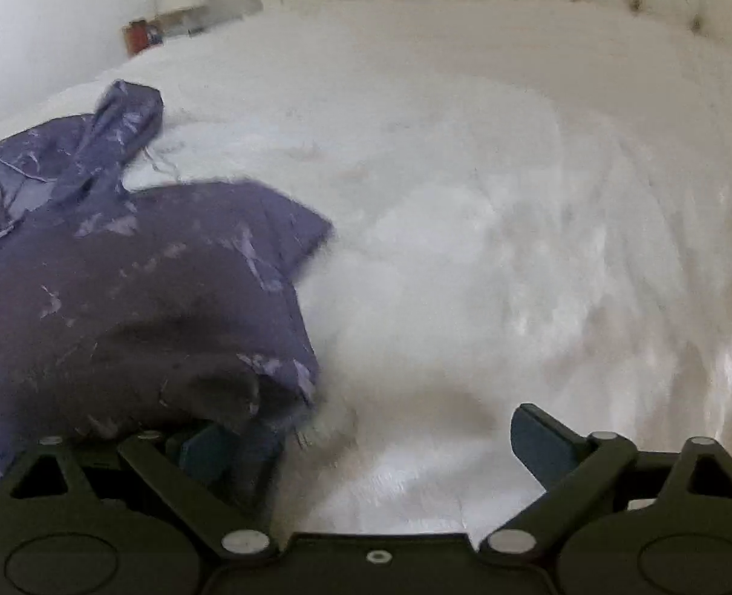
1. Estimate the distance between the camera and pixel (428, 258). Give it in metres. Digits only.
0.214
2. Which is at a greater distance from the camera, pixel (142, 26) or pixel (199, 519)?
pixel (142, 26)
3. Please tell me the depth of pixel (519, 420) as seen from the camera. Give it in metres. Digits only.
0.125
4. If I'm looking through this camera, how far away is pixel (346, 49)? Give it in metres. Digits only.
0.603
5. Taking depth into account, what's the distance between pixel (519, 420) and pixel (363, 30)? Give it in metres. Digits only.
0.755
6. I'd like to know the distance between pixel (640, 141) and pixel (199, 519). Give it in metres. Digits only.
0.395
7. Could you figure out which of pixel (640, 141) and pixel (363, 30) is farther away?
pixel (363, 30)
